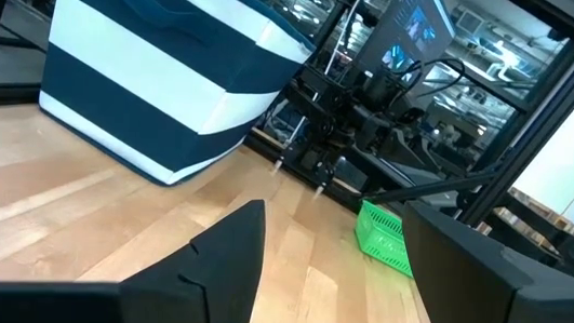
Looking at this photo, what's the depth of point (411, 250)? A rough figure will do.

About 10 cm.

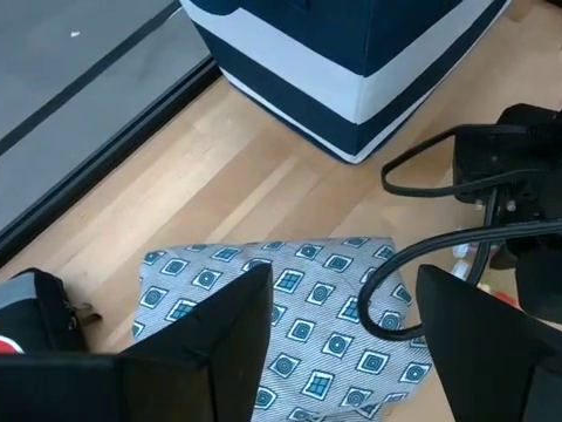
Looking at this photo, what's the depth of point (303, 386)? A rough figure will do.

About 27 cm.

